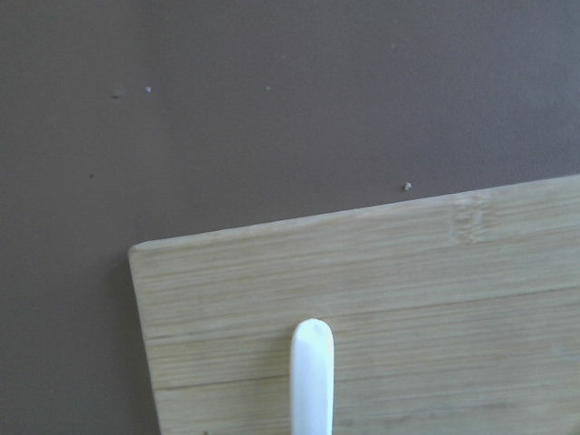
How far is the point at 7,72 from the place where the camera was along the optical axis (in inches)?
7.93

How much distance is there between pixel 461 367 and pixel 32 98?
0.229 metres

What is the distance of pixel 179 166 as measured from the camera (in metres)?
0.195

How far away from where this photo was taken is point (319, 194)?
0.618ft

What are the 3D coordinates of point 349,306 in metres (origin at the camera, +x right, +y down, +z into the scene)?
(0.024, 0.037, 0.172)

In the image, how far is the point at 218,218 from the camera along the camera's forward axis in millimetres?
195

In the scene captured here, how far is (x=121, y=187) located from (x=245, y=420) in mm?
120

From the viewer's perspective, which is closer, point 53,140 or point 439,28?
point 439,28

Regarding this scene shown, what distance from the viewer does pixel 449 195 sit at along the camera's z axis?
17.7cm

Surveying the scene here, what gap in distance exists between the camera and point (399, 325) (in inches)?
6.72

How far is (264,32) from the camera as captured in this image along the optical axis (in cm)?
18.6

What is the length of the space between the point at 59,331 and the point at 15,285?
0.032 metres

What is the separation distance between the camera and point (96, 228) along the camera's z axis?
20.2 centimetres

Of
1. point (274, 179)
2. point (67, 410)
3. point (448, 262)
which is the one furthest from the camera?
point (67, 410)

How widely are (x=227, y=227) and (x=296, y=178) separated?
0.131 ft

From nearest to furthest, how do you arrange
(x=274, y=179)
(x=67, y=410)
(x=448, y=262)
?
(x=448, y=262), (x=274, y=179), (x=67, y=410)

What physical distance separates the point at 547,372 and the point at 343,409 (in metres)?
0.083

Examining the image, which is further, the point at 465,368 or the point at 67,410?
the point at 67,410

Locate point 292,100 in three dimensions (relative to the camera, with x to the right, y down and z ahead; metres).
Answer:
(0.000, -0.052, 0.187)

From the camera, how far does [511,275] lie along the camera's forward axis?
0.164 m

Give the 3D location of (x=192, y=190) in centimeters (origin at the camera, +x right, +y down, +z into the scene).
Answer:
(-4.6, -1.2, 19.5)

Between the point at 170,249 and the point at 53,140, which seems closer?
the point at 170,249

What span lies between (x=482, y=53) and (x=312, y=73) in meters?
0.072
